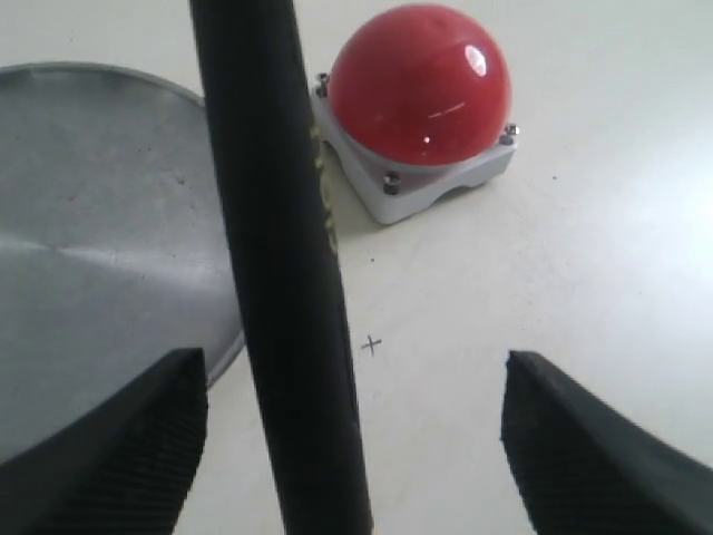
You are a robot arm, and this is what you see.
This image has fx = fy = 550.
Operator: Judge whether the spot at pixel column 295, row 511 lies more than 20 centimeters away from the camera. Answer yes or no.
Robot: no
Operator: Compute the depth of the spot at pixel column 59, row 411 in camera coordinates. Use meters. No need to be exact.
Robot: The depth is 0.21 meters.
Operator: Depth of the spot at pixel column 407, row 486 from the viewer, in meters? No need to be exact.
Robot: I'd say 0.22 meters.
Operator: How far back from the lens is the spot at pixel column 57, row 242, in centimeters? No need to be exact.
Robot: 25 centimeters.
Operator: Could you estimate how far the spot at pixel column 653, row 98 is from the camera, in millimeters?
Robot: The camera is 361 millimeters from the spot at pixel column 653, row 98.
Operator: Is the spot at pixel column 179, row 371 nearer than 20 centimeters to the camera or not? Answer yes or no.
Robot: yes
